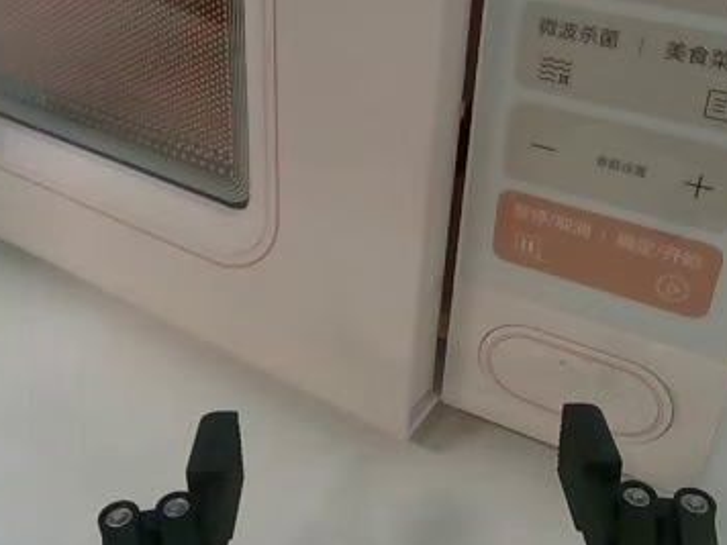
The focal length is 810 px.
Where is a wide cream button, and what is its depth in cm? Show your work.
Location: (562, 376)
Opposite edges: (480, 348), (672, 417)
Size in the image = √((672 - 480)² + (417 - 348)²) = 204 px
Actual size ≈ 5.8 cm
Depth = focal length × actual size / size in the image = 810 × 5.8 / 204 = 23.0 cm
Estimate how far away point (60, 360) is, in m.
0.301
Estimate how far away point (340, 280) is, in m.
0.252
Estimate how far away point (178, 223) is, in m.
0.281
